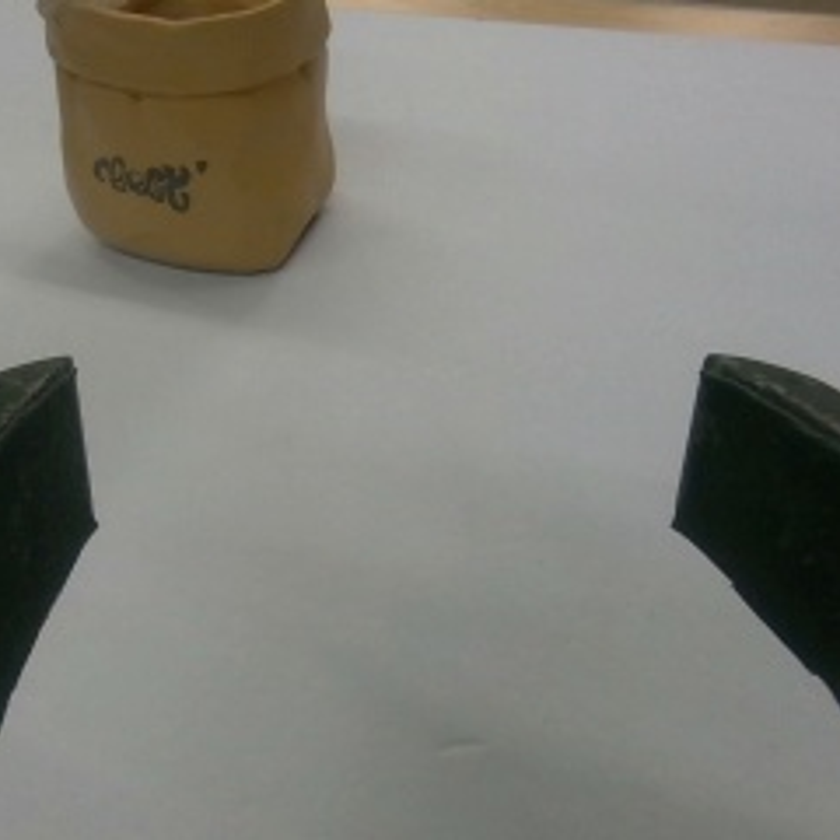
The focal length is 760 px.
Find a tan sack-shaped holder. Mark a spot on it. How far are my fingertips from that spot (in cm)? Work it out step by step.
Where the fingertips would meet: pixel (391, 464), depth ~ 11.2 cm
Tan sack-shaped holder: pixel (190, 78), depth ~ 19.3 cm
Ahead = object depth - fingertip depth = 19.3 - 11.2 = 8.1 cm
Right of the fingertips ~ -4.5 cm
Down from the fingertips ~ -9.3 cm
Distance = sqrt(ahead**2 + right**2 + down**2) = sqrt(8.1**2 + (-4.5)**2 + (-9.3)**2) = 13.1 cm
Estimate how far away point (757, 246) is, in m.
0.234
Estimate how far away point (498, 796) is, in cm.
12.9
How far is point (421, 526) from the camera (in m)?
0.170
